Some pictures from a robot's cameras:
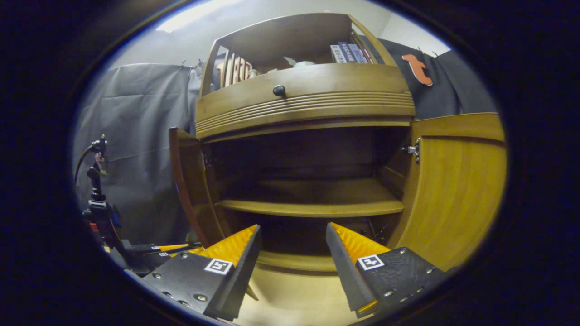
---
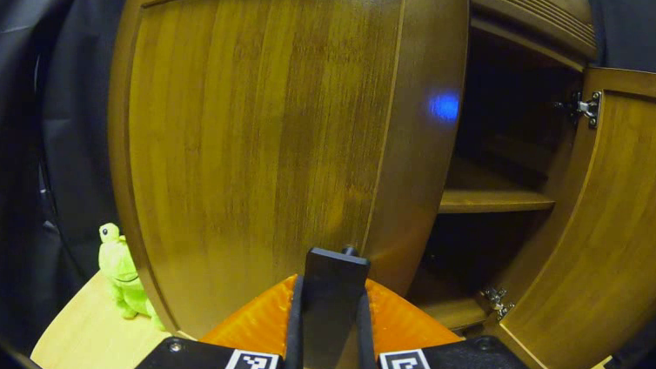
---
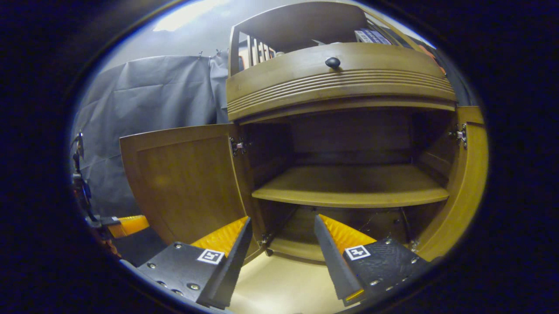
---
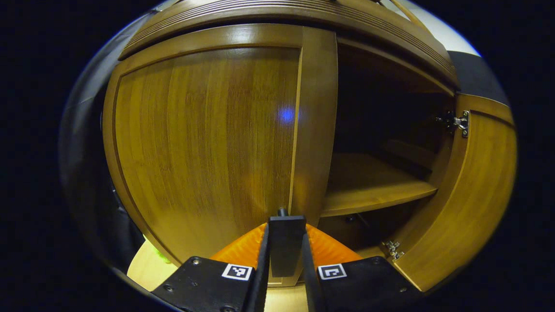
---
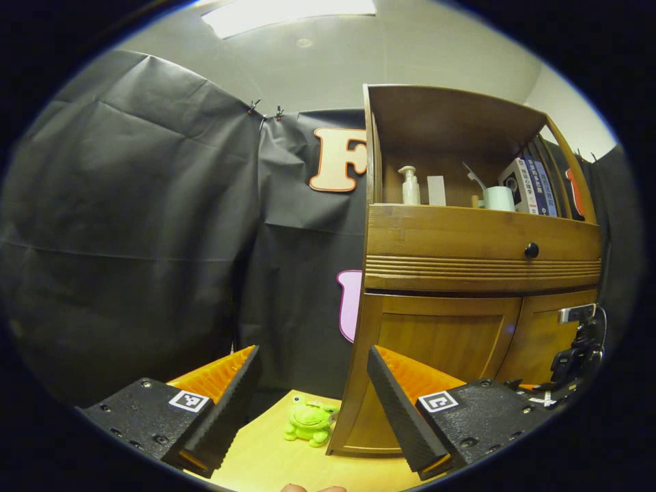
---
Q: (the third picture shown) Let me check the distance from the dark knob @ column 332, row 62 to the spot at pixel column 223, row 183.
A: 16.8 inches.
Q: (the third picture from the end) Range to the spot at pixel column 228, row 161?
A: 15.0 inches.
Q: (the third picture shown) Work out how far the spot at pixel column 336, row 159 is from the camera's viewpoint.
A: 25.2 inches.
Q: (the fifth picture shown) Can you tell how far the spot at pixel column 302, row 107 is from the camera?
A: 40.4 inches.
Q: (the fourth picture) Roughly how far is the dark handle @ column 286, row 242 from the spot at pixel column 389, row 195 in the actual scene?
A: 6.9 inches.
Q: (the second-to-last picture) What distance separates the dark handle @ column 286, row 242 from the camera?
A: 4.6 inches.
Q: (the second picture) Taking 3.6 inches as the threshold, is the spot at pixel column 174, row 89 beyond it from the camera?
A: Yes.
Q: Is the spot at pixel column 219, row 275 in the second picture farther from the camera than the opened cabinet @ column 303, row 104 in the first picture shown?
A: No.
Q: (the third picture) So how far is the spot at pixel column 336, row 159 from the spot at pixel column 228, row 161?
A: 19.4 inches.
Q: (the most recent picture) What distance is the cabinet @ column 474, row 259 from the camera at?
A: 11.0 inches.
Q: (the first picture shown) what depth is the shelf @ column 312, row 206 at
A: 14.6 inches.
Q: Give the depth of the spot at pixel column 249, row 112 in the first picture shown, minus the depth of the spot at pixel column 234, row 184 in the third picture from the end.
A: -2.4 inches.
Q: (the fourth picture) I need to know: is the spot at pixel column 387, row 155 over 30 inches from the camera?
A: No.
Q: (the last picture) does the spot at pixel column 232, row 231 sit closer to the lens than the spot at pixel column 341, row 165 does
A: Yes.
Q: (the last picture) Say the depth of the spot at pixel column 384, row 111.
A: 21.6 inches.
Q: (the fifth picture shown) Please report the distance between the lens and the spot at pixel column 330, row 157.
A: 32.9 inches.
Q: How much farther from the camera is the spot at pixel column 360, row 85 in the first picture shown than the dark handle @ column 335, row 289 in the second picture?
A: 4.4 inches.
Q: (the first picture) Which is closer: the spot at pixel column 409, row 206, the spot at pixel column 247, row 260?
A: The spot at pixel column 247, row 260.
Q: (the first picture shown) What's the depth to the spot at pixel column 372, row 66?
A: 8.6 inches.
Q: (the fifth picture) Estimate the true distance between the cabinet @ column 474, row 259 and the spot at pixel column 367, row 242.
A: 6.9 inches.
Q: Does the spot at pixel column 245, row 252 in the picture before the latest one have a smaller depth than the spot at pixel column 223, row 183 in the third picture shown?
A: Yes.
